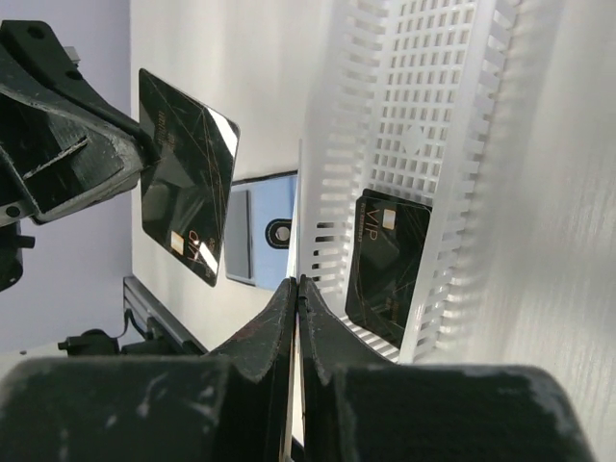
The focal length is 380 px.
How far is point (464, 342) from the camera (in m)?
0.20
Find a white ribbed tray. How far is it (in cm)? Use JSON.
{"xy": [407, 82], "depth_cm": 21.9}
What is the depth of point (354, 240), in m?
0.25
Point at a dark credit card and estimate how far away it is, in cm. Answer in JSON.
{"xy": [392, 223], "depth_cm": 22.2}
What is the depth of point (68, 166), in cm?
19.0
